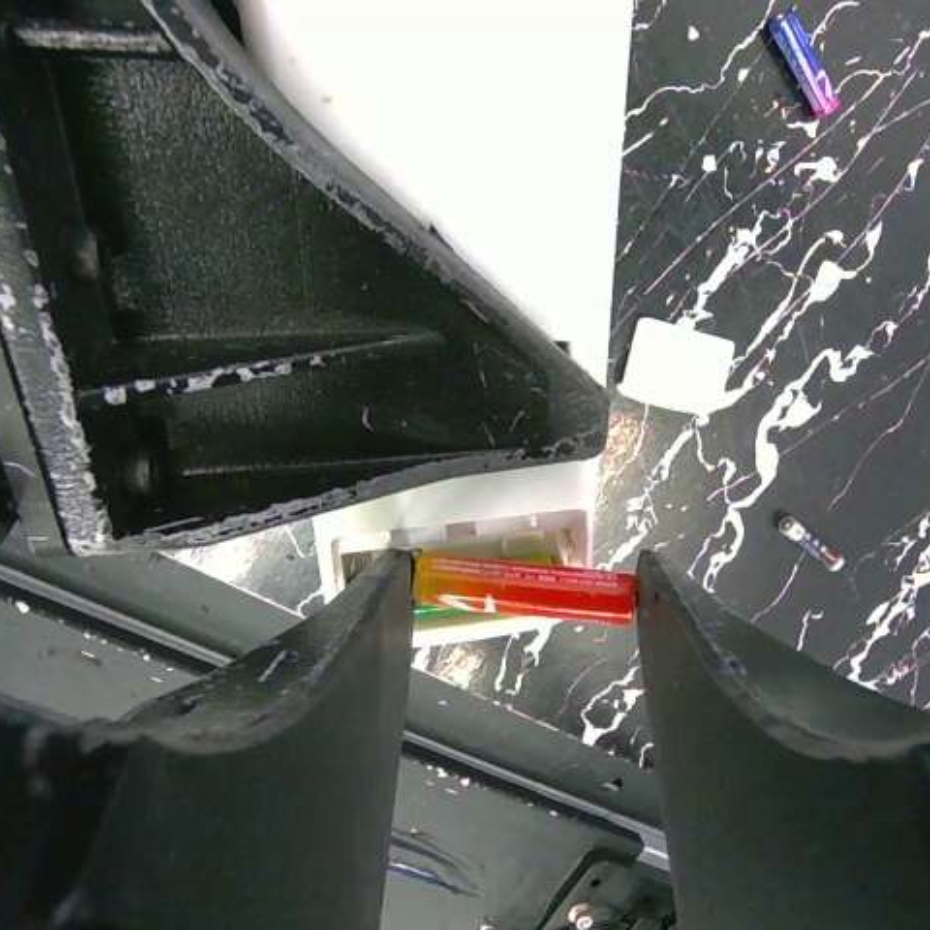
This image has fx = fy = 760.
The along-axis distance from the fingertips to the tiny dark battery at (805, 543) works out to 0.139 m.
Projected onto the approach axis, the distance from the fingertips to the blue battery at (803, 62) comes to 0.239 m.
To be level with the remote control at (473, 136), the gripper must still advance 0.024 m.
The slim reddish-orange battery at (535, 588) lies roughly 0.005 m from the fingertips.
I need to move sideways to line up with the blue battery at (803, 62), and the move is 0.109 m right.
